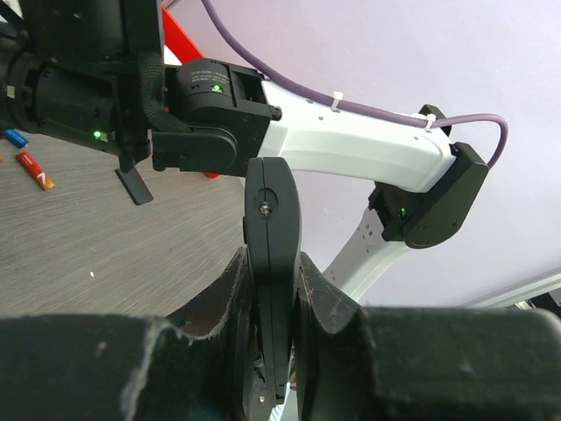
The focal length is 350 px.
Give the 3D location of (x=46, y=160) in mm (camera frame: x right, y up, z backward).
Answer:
(-254, 55, -367)

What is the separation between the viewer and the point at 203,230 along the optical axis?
58.3 cm

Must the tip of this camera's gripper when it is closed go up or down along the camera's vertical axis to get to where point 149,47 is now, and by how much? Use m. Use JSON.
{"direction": "up", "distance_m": 0.111}

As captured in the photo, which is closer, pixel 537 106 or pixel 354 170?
pixel 354 170

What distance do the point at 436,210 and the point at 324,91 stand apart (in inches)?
22.07

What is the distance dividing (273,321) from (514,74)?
0.844 meters

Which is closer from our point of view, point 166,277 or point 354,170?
point 354,170

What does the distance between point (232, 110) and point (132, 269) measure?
271 millimetres

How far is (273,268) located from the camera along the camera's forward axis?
0.090 metres

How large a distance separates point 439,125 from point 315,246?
1.968 ft

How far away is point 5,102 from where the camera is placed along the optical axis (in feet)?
0.670

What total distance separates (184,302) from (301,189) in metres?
0.478

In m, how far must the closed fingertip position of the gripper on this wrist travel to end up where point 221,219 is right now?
0.520

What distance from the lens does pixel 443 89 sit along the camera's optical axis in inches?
29.50

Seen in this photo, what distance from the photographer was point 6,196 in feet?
1.024

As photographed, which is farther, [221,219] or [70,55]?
[221,219]

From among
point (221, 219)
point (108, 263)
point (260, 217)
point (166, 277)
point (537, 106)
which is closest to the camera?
point (260, 217)

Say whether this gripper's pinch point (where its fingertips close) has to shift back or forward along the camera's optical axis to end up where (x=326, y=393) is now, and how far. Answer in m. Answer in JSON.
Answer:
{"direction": "back", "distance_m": 0.091}

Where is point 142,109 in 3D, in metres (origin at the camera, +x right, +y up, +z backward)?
(-0.086, 0.064, -0.211)

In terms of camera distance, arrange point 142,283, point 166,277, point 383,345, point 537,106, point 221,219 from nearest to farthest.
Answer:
point 383,345 < point 142,283 < point 166,277 < point 221,219 < point 537,106

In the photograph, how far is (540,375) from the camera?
0.101ft

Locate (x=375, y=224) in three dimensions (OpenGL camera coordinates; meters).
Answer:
(0.111, -0.014, -0.405)

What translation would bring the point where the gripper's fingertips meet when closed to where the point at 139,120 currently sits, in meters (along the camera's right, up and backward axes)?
(-0.089, 0.078, -0.074)

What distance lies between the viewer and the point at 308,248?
89.5 cm

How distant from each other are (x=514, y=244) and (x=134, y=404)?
0.935m

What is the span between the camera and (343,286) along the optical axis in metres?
0.464

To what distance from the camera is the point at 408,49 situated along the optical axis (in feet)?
2.458
